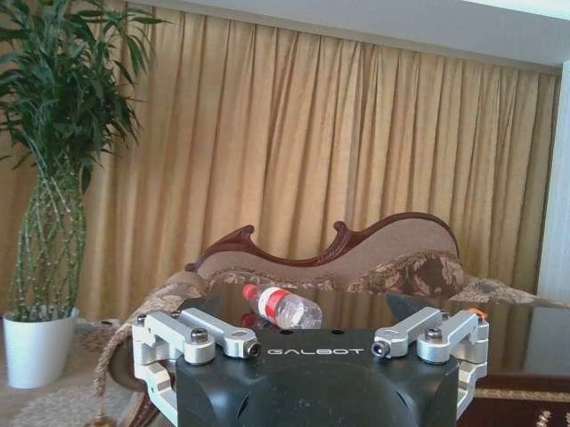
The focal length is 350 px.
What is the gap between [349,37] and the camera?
2629mm

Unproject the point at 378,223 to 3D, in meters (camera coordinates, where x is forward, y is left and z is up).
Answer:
(2.210, -0.583, -0.033)

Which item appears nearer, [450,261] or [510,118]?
[450,261]

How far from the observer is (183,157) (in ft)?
8.336

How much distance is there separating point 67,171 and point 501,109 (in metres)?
3.177

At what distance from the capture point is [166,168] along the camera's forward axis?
2529 mm

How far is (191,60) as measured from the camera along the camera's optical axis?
2.521 metres

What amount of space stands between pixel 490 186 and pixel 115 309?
3057 millimetres

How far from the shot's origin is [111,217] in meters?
2.488

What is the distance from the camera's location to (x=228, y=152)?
102.20 inches

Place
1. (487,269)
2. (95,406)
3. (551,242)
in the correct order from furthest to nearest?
1. (487,269)
2. (551,242)
3. (95,406)

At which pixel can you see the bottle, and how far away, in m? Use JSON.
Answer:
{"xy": [282, 307], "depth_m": 0.616}

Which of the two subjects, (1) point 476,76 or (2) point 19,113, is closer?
(2) point 19,113

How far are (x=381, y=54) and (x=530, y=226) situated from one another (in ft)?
6.219

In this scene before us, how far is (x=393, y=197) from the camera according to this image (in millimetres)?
2800

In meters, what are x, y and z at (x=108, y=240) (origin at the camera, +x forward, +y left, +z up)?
(2.477, 1.260, -0.157)

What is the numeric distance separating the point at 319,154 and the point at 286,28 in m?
0.961

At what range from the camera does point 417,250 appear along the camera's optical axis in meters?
2.127
